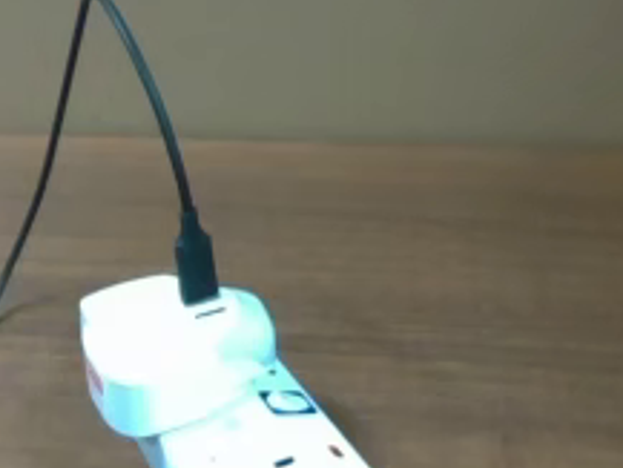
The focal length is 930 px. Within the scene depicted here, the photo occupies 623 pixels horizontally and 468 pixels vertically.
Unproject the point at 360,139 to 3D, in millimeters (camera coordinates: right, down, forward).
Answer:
(33, -66, 638)

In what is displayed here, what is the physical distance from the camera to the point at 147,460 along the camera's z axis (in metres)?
0.367

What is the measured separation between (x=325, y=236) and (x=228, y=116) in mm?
157

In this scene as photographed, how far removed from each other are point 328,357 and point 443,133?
26.1cm

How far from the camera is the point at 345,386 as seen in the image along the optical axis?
1.337ft

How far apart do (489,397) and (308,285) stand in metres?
0.115

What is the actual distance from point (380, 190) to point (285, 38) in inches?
4.88

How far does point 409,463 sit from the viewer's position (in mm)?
368

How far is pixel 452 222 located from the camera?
53.5 centimetres

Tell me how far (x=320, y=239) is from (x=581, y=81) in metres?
0.227

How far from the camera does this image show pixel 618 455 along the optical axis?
373 millimetres

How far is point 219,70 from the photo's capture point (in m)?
0.621

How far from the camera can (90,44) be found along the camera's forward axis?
0.613m

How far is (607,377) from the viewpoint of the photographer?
0.416 meters

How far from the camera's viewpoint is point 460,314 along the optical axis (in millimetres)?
457

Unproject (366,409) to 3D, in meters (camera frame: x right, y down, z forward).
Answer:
(0.022, 0.072, 0.394)

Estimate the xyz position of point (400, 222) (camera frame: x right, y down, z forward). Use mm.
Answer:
(50, -7, 535)

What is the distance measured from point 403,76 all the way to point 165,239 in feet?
0.680
